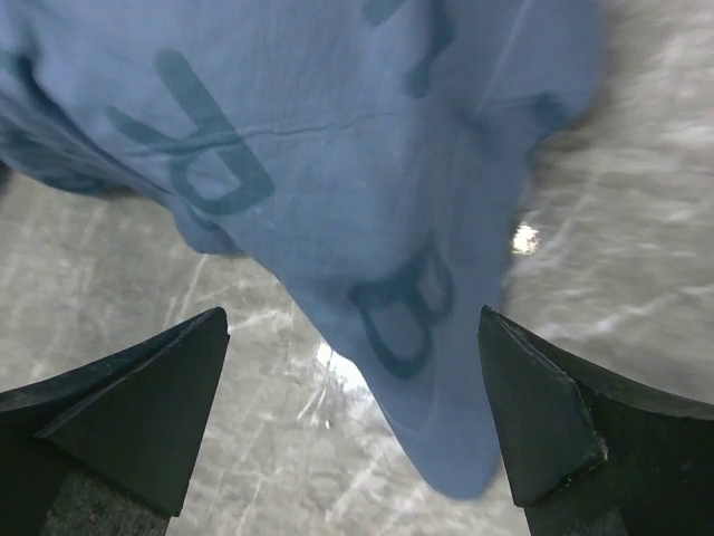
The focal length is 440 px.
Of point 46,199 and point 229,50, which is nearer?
point 229,50

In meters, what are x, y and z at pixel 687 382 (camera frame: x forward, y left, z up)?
(0.188, -0.140, -0.051)

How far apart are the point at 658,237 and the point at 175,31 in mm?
208

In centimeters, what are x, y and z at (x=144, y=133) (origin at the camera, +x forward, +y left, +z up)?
(15.5, 7.9, 4.7)

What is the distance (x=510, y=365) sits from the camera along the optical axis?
0.377 ft

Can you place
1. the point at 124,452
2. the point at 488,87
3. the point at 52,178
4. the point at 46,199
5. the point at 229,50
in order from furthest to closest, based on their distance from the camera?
1. the point at 46,199
2. the point at 52,178
3. the point at 488,87
4. the point at 229,50
5. the point at 124,452

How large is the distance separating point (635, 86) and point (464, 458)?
0.628 ft

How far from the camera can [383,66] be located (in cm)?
13.2

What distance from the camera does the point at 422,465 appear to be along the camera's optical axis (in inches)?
8.52

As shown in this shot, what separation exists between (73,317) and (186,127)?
34.4 centimetres

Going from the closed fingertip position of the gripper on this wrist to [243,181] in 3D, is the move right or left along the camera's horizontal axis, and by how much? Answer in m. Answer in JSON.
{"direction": "left", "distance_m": 0.037}

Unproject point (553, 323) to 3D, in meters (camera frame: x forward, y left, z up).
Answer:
(0.214, -0.092, -0.028)

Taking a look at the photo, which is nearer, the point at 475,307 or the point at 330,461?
the point at 475,307

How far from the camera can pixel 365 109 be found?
0.136 meters

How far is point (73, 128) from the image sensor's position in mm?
195

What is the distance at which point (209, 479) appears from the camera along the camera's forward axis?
1.037 ft

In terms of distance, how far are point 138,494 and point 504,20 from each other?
6.94 inches

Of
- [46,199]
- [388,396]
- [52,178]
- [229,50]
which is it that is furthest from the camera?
[46,199]

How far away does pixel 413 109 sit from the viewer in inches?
5.41

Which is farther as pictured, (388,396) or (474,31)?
(388,396)

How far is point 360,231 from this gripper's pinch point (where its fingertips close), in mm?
30

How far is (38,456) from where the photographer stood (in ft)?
0.214

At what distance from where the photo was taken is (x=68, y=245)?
1.337 ft

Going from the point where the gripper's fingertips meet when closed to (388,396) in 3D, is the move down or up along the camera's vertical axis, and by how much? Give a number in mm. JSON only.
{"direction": "down", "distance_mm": 38}

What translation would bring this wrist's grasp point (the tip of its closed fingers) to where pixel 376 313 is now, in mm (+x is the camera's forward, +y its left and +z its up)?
(17, -9, 1)

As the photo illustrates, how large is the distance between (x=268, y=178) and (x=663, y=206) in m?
0.172

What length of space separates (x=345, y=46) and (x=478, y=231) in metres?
0.091
